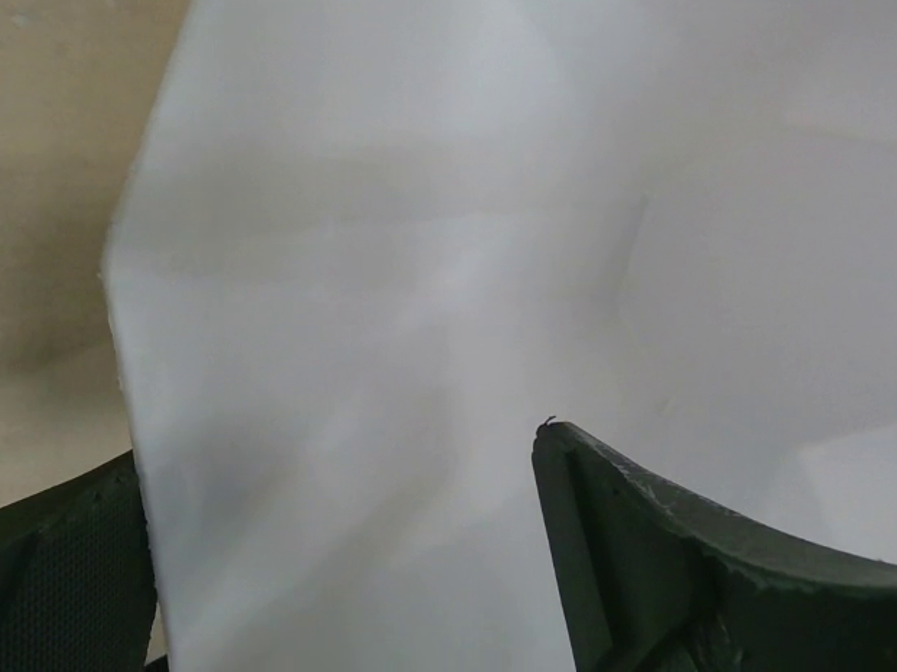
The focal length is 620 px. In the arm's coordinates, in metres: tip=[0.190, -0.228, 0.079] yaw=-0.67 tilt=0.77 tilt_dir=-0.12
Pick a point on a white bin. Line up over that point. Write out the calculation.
White bin: at (475, 259)
Going straight down, the gripper lands at: (255, 344)
Error right in the picture ≈ 0.092 m
Error up in the picture ≈ 0.008 m
Picture right, in the arm's axes = (cos(yaw), sin(yaw)) = (cos(-0.67), sin(-0.67)) = (0.784, -0.621)
Picture up, in the arm's axes = (-sin(yaw), cos(yaw)) = (0.621, 0.784)
Move = error right × picture right + error up × picture up = 0.092 × (0.784, -0.621) + 0.008 × (0.621, 0.784) = (0.077, -0.051) m
Goal = tip + move = (0.190, -0.228) + (0.077, -0.051) = (0.267, -0.279) m
Length of the move = √(0.077² + (-0.051)²) = 0.092 m
Lined up to begin with (within 0.02 m)? 0.092 ≥ 0.02, so no
